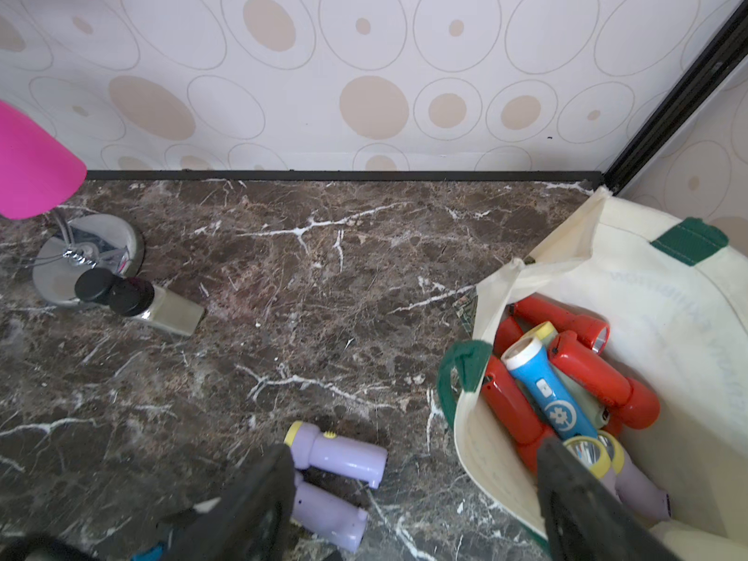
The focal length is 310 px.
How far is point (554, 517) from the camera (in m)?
0.083
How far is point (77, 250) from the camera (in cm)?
45.7
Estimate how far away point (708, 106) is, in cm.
41.5
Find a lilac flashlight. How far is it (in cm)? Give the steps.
Pixel: (353, 458)
Endpoints: (284, 440), (383, 472)
Size in the image = √((383 − 284)² + (472 − 440)²) = 104 px
Real size ≈ 11.9 cm
Depth = focal length × real size ÷ size in the image = 310 × 11.9 ÷ 104 = 35.5 cm
